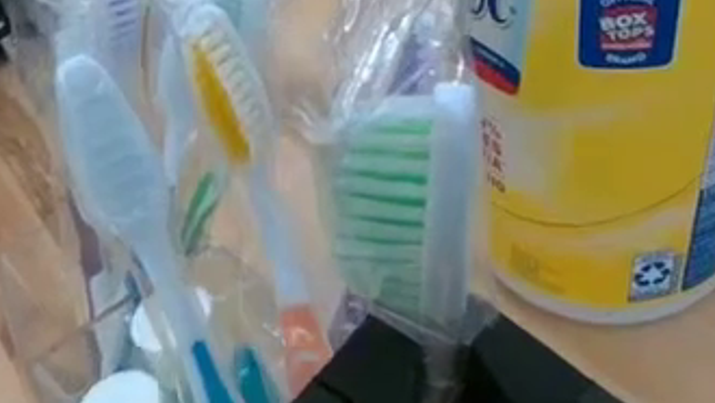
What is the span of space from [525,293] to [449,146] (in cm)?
20.1

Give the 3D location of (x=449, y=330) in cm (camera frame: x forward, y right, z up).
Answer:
(9.6, 1.3, -1.8)

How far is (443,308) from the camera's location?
0.10 meters

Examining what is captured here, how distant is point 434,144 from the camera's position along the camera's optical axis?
90mm

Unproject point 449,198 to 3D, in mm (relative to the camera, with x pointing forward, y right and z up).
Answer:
(91, 12, 0)

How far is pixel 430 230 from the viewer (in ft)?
0.30

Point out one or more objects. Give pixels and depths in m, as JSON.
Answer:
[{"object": "wrapped green brush", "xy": [399, 211], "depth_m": 0.094}]

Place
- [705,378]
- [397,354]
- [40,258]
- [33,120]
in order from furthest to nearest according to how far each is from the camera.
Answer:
[33,120]
[40,258]
[705,378]
[397,354]

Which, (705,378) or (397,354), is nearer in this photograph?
(397,354)

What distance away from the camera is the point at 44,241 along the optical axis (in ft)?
1.21

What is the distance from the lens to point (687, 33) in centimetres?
17.8

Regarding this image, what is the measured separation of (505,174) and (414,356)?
0.540ft

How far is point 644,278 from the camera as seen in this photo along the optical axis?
246 mm

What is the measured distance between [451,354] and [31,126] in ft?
1.40

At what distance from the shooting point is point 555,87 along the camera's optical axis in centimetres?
19.9

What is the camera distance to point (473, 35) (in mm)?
215

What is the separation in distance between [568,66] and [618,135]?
0.03 m

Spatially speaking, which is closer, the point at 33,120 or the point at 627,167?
the point at 627,167
